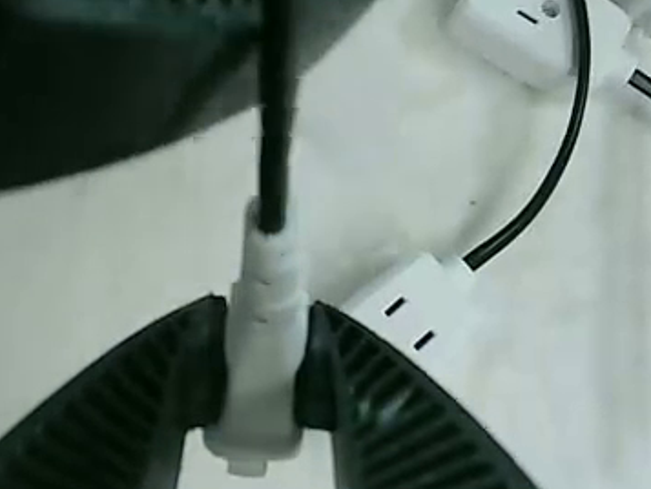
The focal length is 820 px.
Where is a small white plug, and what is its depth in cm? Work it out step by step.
Pixel: (267, 329)
Edge pixels: (225, 334), (305, 349)
Size in the image = √((305 − 225)² + (349 − 334)²) = 81 px
True size ≈ 1.2 cm
Depth = focal length × true size ÷ size in the image = 820 × 1.2 ÷ 81 = 12.1 cm
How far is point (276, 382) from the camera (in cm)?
12.2
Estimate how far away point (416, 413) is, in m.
0.103
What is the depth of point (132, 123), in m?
0.076
